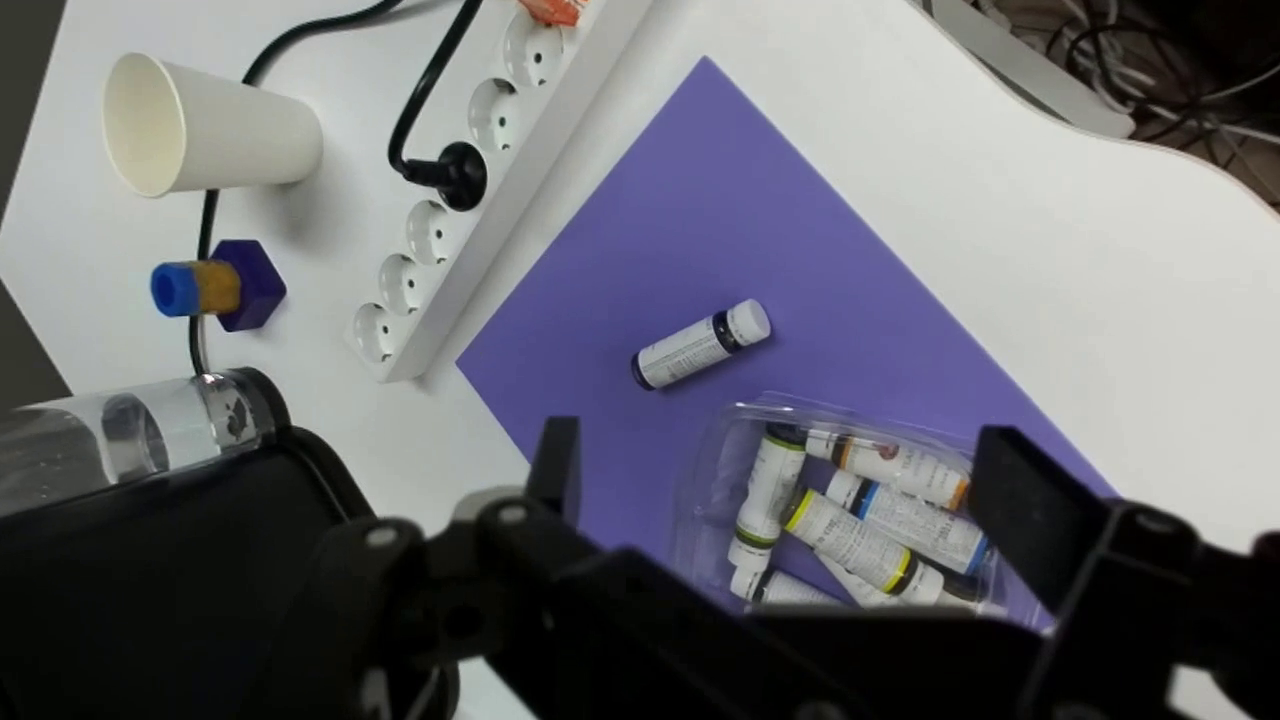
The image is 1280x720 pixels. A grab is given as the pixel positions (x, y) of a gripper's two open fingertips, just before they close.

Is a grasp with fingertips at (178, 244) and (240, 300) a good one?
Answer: Yes

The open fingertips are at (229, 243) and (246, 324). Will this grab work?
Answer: No

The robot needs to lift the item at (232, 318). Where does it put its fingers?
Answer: [[199, 247], [213, 326]]

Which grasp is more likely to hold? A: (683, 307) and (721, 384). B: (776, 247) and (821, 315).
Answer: A

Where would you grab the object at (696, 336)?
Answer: [[688, 307], [722, 380]]

